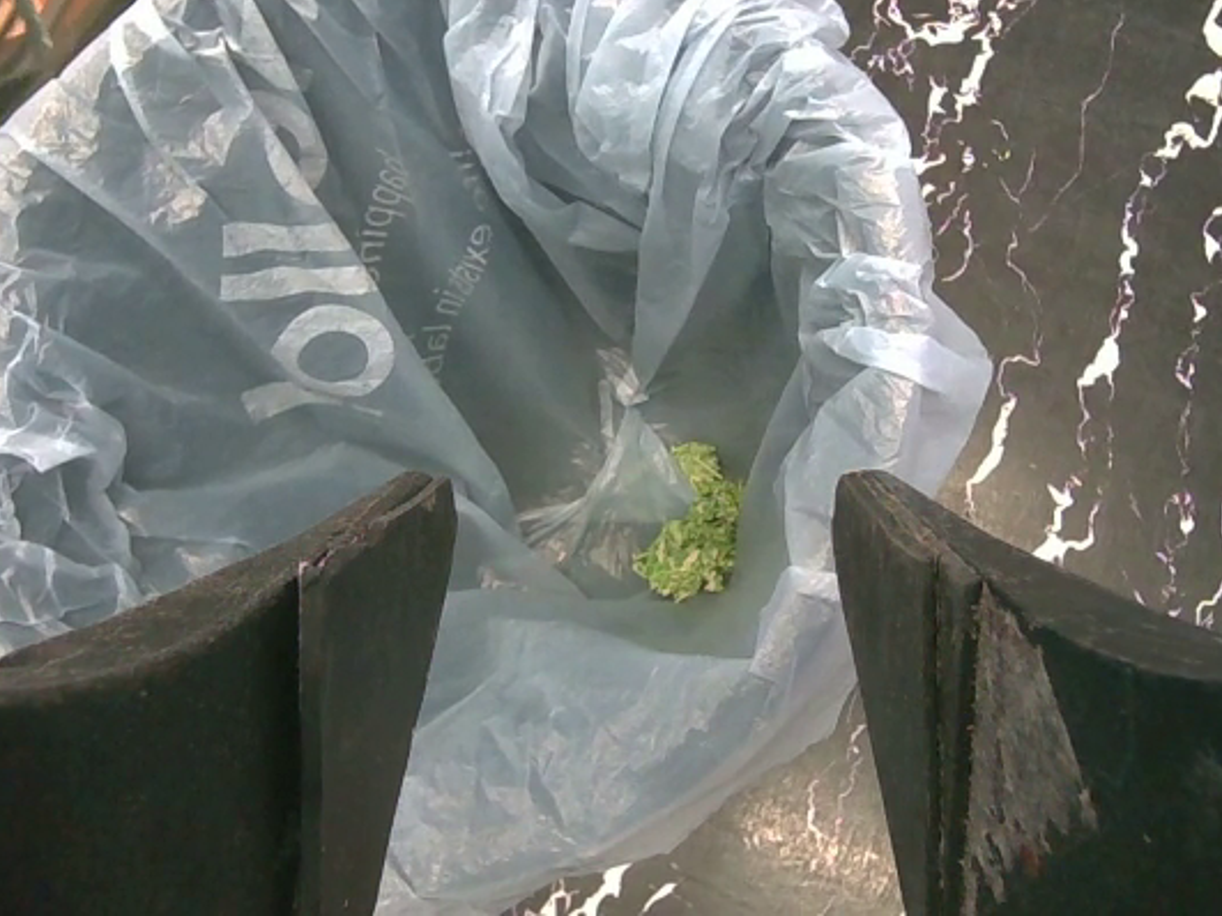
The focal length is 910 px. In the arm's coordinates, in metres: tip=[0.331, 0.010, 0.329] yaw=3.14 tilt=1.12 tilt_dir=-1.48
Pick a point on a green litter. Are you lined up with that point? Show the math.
Green litter: at (689, 560)
Where the gripper would land if lowered vertically: (733, 544)
Error right in the picture ~ -0.025 m
Error up in the picture ~ -0.005 m
Picture right, in the arm's axes = (cos(yaw), sin(yaw)) = (cos(3.14), sin(3.14)) = (-1.000, 0.002)
Picture up, in the arm's axes = (-sin(yaw), cos(yaw)) = (-0.002, -1.000)
Move = error right * picture right + error up * picture up = -0.025 * (-1.000, 0.002) + (-0.005) * (-0.002, -1.000) = (0.025, 0.005) m
Goal = tip + move = (0.331, 0.010) + (0.025, 0.005) = (0.356, 0.015) m
Length of the move = sqrt(0.025**2 + 0.005**2) = 0.025 m
Lined up (within 0.02 m)? 0.025 >= 0.02, so no
